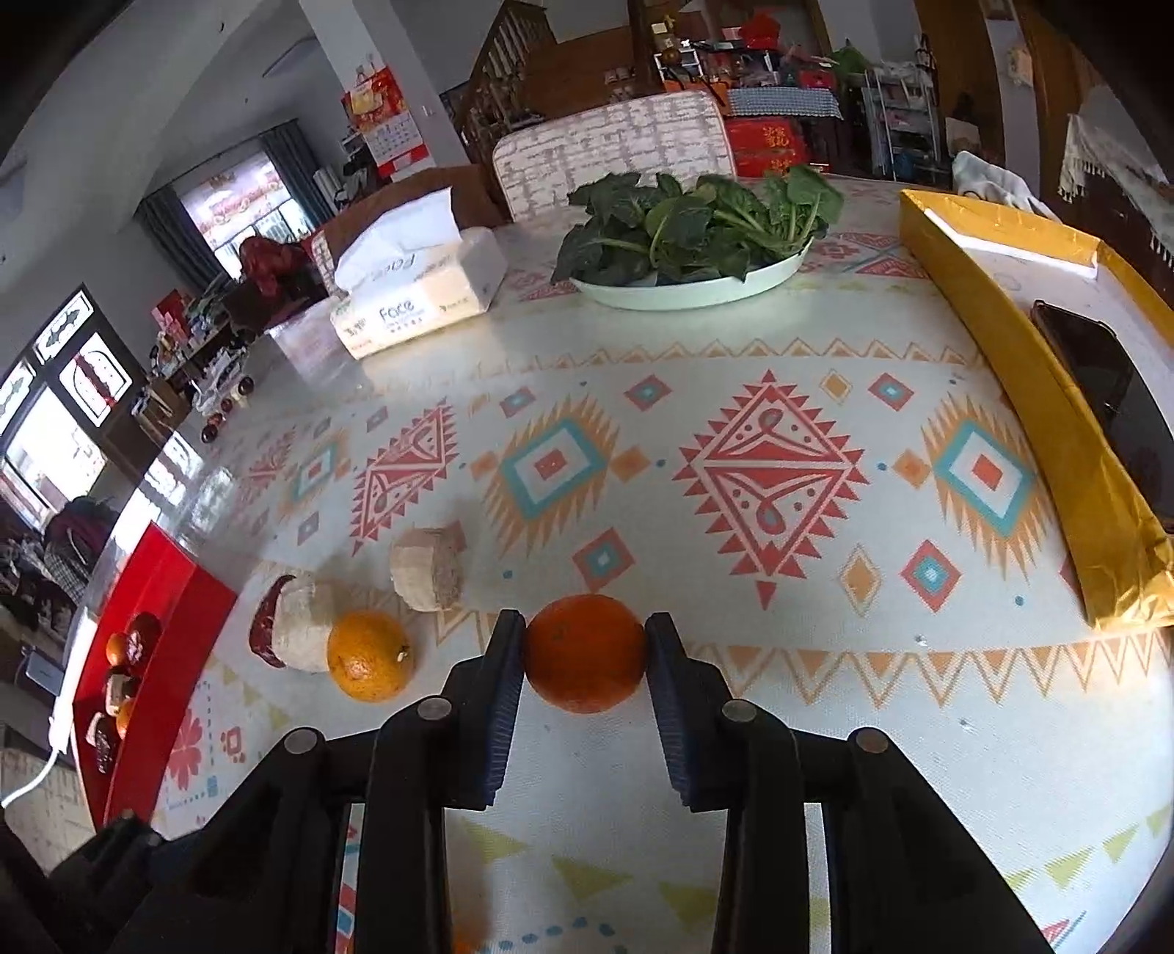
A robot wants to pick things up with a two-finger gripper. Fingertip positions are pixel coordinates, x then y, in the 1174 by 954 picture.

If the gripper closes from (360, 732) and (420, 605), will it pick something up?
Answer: No

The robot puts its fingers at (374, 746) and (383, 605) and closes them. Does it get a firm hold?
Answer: Yes

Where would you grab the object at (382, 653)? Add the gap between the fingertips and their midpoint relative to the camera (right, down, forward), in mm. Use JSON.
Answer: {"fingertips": [[386, 590], [393, 765]], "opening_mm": 73, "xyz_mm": [-70, 60, 146]}

